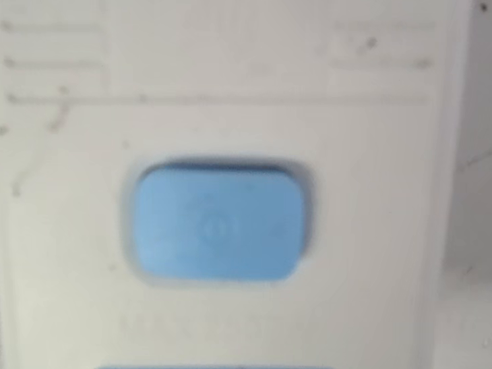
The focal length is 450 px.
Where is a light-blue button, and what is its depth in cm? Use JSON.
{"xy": [219, 222], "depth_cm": 5.6}
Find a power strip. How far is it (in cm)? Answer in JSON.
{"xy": [216, 35], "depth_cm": 5.4}
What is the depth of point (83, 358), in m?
0.061
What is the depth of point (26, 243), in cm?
5.8
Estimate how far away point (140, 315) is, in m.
0.060
